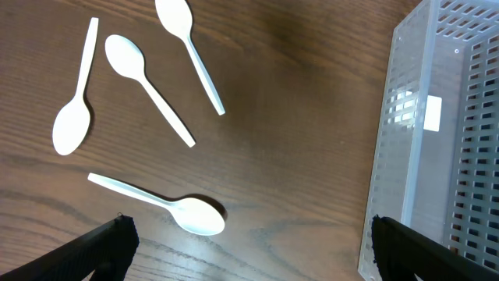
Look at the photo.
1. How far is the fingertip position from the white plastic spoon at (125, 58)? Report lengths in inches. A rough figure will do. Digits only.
11
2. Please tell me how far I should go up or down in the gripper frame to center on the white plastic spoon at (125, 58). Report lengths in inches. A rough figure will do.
up 1
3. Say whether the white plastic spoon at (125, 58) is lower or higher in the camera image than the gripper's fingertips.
higher
